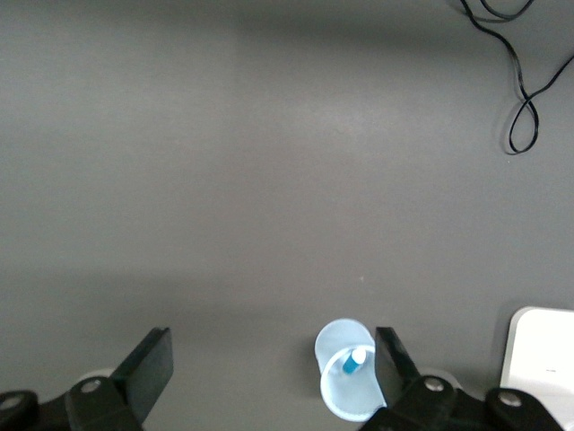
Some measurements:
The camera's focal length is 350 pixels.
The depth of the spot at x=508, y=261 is 0.49 m.
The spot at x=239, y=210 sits 0.47 m from the camera.
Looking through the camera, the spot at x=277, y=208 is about 0.47 m away.
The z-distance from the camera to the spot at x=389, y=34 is 0.45 m.
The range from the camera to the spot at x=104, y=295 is 0.47 m.
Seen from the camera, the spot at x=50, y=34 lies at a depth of 0.43 m.
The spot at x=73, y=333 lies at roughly 0.47 m from the camera.
